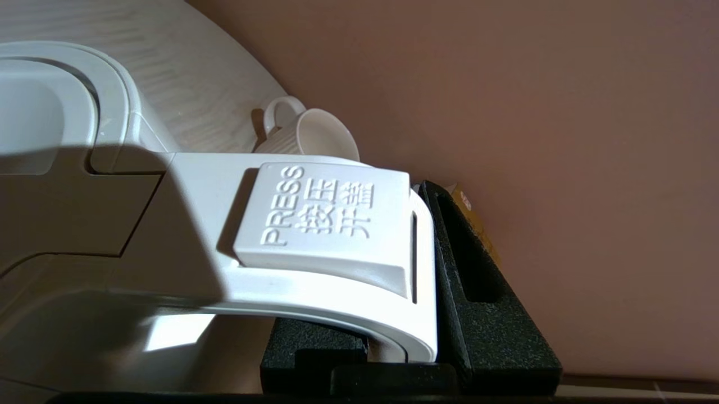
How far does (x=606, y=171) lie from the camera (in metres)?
0.440

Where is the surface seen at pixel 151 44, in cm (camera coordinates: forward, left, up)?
(37.9, 22.2, 16.9)

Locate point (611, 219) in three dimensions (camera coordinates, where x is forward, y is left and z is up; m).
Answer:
(0.480, -0.337, -0.020)

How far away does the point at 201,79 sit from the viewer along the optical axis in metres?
0.410

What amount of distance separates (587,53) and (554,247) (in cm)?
29.0

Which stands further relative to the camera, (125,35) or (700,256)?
(700,256)

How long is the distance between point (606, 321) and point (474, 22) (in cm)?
54.4

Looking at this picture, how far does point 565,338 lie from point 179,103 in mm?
745

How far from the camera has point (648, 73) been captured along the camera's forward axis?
0.360m

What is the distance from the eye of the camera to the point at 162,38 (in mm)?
390

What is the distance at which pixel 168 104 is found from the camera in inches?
14.66

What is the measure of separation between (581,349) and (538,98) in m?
0.533

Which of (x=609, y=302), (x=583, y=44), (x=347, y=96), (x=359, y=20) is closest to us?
(x=583, y=44)

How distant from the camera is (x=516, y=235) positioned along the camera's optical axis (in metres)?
0.552

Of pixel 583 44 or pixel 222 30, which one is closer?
pixel 583 44

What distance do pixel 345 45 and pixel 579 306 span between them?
560mm

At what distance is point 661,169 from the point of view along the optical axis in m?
0.417

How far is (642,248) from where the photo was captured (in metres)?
0.495

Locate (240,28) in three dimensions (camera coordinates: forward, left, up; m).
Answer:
(0.473, 0.159, 0.232)

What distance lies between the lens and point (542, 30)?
36.5 cm

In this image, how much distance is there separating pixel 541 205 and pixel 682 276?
22.5 centimetres

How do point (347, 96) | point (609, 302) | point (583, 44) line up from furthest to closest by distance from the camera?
point (609, 302), point (347, 96), point (583, 44)

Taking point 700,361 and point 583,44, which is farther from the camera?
point 700,361
